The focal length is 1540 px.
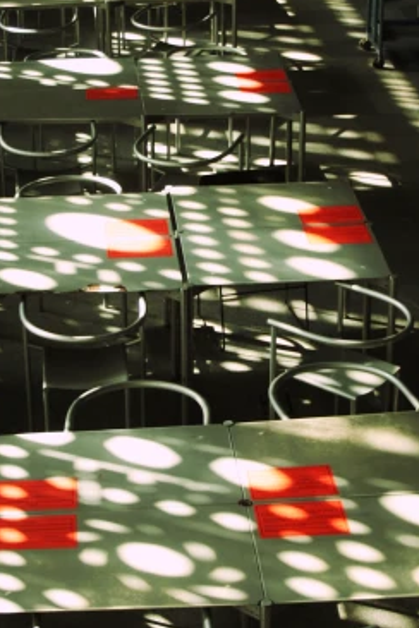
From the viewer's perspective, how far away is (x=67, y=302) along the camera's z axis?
7.86 meters

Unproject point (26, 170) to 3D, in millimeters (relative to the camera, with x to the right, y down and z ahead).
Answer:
(-1109, -869, 9328)

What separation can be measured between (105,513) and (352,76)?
23.8 ft

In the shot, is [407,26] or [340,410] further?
[407,26]

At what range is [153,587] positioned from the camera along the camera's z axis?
4.50 m

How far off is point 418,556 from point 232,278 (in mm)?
1942

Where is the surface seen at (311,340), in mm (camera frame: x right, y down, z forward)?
(419, 108, 6340)

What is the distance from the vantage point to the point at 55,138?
33.3ft

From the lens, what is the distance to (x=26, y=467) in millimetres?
5015

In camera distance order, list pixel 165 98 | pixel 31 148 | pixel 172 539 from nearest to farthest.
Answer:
pixel 172 539 → pixel 165 98 → pixel 31 148

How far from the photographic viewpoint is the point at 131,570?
15.0 feet

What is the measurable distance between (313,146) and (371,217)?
1244mm

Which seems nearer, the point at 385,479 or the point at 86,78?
the point at 385,479

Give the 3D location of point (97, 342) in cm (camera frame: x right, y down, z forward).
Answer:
(-46, 12, 634)

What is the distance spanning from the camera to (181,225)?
6802 mm

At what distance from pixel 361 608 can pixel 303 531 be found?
101 centimetres

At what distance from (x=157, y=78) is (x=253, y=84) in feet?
1.79

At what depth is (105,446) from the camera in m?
5.15

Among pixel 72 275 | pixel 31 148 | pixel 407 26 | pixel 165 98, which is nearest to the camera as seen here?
pixel 72 275

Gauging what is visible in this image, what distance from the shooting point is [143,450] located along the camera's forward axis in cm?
512

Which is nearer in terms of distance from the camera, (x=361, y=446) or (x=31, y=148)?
(x=361, y=446)

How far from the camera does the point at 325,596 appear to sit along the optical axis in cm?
444

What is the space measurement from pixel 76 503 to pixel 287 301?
3219mm
